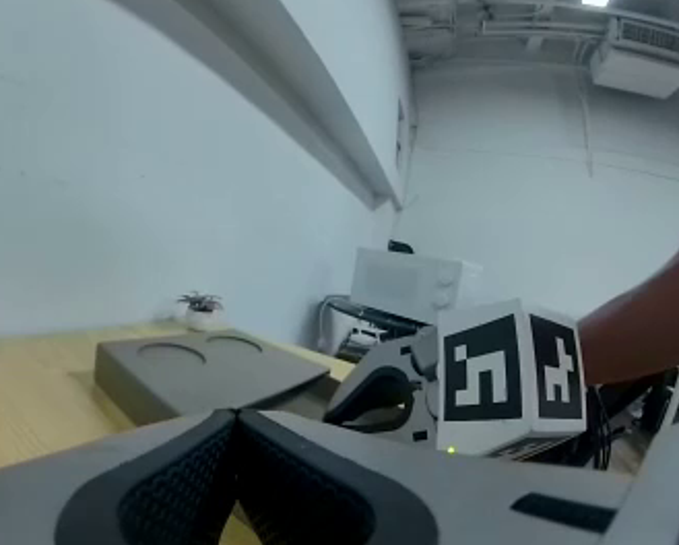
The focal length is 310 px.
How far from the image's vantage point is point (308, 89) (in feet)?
3.294

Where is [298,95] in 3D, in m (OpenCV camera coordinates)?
(-0.121, -0.651, 1.055)

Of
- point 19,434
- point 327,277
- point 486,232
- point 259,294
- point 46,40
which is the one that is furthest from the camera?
point 486,232

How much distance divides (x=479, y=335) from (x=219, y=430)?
15.1 cm

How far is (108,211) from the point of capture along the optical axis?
1.398 ft

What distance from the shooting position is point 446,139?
3.248 metres

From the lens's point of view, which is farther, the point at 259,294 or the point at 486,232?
the point at 486,232

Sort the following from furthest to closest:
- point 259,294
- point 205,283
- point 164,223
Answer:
point 259,294 > point 205,283 > point 164,223

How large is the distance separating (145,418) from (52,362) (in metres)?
0.191

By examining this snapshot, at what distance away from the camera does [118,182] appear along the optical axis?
0.436 metres

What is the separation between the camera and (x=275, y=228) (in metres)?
1.041

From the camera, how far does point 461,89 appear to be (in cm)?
320.8

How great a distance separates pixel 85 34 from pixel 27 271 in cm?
40.4

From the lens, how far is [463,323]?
19.6 cm

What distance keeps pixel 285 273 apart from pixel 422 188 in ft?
8.300

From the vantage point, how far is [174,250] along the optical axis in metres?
0.601

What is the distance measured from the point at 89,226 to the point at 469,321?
53.1 centimetres

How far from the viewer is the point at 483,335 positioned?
18.2cm

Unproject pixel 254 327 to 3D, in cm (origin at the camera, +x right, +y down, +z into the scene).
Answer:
(-27.6, 18.8, 101.6)

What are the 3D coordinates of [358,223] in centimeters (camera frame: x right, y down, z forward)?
(13.3, -33.1, 218.8)

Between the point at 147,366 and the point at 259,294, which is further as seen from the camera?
the point at 259,294

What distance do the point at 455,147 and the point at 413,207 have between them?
768mm

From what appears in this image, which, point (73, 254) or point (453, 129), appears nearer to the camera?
point (73, 254)
